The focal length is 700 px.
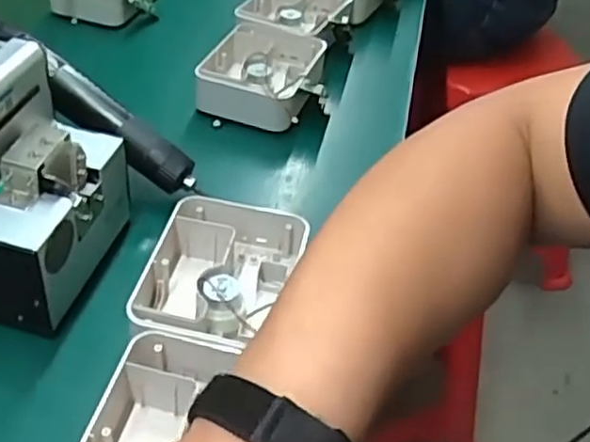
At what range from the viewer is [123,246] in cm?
51.7

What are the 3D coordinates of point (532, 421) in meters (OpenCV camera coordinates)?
(0.419, 0.355, 1.315)

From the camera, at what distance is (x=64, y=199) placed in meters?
0.440

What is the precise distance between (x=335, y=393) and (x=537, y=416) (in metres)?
1.162

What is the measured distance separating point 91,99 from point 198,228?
0.478 feet

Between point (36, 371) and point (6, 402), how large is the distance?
0.083 feet

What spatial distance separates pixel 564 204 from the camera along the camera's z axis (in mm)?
338

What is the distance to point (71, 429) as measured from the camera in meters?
0.431

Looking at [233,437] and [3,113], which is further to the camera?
[3,113]

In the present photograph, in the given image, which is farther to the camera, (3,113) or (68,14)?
(68,14)

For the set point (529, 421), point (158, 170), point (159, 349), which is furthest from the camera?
point (529, 421)

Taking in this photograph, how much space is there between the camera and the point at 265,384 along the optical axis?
27.7 centimetres

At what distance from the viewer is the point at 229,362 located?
415 millimetres

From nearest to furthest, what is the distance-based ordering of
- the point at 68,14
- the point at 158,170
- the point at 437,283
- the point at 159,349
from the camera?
1. the point at 437,283
2. the point at 159,349
3. the point at 158,170
4. the point at 68,14

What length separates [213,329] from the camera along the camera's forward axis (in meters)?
0.451

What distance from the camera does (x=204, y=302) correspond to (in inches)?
17.43

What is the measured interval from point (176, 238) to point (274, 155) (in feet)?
0.594

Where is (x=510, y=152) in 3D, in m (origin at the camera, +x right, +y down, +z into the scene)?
(0.103, -0.033, 0.343)

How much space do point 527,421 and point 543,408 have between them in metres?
0.038

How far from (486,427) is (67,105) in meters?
1.066

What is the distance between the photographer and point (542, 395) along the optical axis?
1325 millimetres

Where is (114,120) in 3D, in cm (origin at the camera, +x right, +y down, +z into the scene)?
(-14.5, -8.0, 54.8)

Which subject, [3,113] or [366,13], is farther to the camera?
[366,13]
